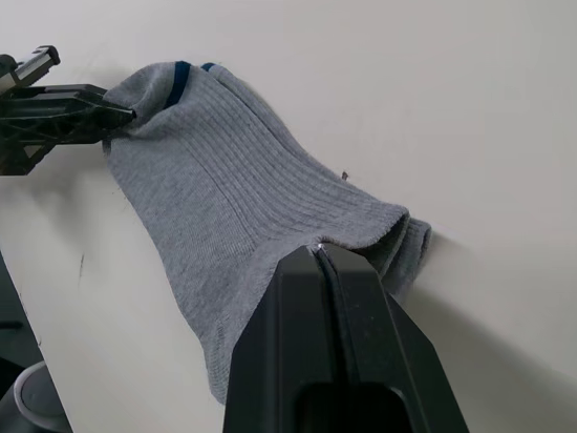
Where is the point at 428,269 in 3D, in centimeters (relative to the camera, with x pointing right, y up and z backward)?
(4.9, -1.9, -14.4)

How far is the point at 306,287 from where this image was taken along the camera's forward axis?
0.072 m

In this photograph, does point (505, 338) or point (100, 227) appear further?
point (100, 227)

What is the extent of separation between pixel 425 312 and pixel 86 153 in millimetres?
233

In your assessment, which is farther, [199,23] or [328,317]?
[199,23]

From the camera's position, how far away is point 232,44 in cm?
25.3

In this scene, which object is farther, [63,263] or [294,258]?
[63,263]

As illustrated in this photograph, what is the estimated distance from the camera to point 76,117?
0.222m

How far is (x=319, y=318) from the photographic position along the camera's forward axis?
0.215 feet

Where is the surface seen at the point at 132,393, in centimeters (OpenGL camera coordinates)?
(-6.7, -7.7, -17.4)

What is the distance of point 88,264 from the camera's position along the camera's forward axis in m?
0.222

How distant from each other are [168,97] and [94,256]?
3.81 inches

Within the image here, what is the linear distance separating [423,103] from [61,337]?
0.208 meters

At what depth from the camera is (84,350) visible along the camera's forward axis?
7.71 inches

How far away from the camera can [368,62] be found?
199 mm

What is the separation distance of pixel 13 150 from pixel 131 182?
0.076m

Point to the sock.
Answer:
[230,197]

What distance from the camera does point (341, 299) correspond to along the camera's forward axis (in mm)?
70
